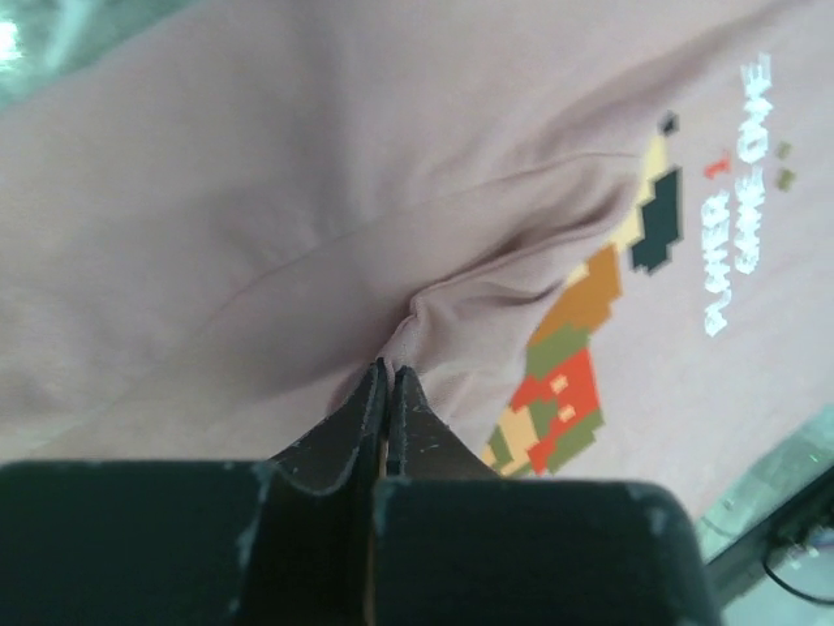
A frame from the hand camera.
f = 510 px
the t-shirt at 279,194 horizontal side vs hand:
left
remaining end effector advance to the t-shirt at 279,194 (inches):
0.6
